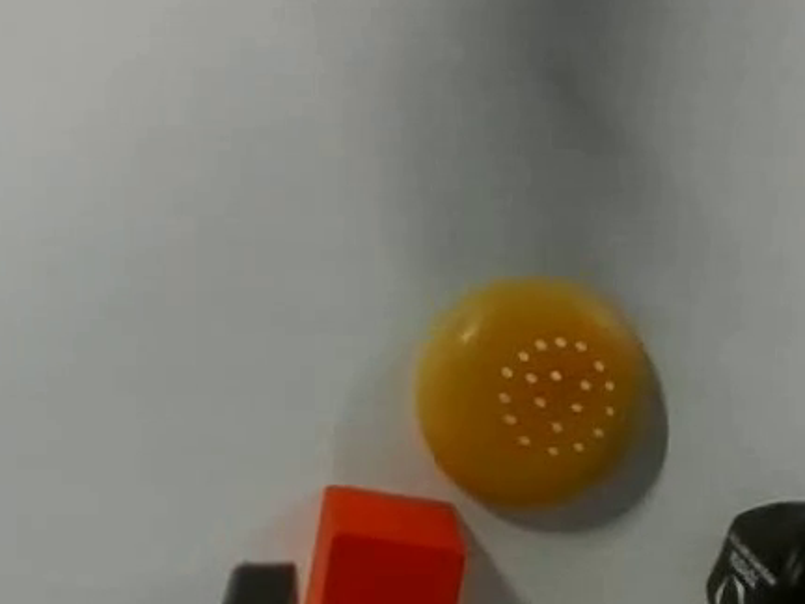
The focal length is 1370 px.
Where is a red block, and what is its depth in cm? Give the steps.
Position in the image: (392, 554)
Edges: (316, 549), (462, 571)
Size in the image = sqrt((462 - 316)^2 + (571 - 549)^2) = 148 px
Physical size: about 4.1 cm
Depth = focal length * physical size / size in the image = 1370 * 4.1 / 148 = 38.0 cm
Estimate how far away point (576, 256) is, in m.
0.409
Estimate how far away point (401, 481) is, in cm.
41.1
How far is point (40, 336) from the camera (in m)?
0.390
